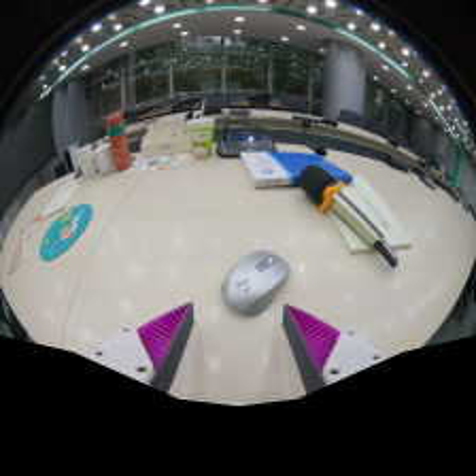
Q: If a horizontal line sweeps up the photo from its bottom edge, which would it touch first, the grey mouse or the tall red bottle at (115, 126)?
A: The grey mouse.
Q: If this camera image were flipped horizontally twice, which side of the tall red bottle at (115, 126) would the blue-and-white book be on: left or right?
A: Right.
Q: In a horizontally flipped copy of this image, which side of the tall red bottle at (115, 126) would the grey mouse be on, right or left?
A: Left.
